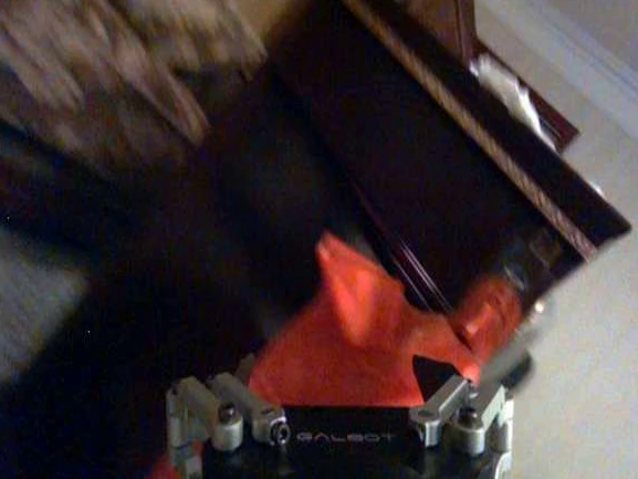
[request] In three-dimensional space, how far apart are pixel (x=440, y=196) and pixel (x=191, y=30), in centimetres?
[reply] 94.6cm
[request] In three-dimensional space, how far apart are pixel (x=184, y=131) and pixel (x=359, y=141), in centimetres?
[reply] 59.1cm
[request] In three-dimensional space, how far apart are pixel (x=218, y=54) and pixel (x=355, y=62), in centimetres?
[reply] 77.2cm
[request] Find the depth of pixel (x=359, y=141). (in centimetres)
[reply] 48.6cm
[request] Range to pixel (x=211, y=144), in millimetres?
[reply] 564mm
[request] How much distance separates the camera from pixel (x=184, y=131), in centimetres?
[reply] 91.0cm
